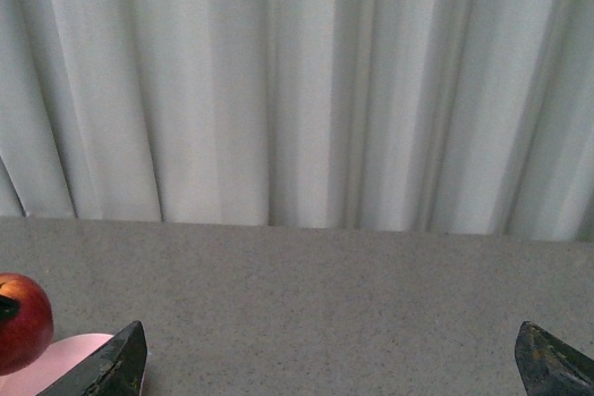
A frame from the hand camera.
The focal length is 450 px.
**Question:** How far does the TCP still need to travel forward to reach the level of the apple at pixel <8, 345>?
A. 32.6 cm
B. 16.6 cm
C. 8.5 cm
**Answer:** B. 16.6 cm

**Question:** How far laterally do the gripper fingers have to travel to be aligned with the apple at pixel <8, 345>?
A. 21.2 cm right
B. 21.2 cm left
**Answer:** B. 21.2 cm left

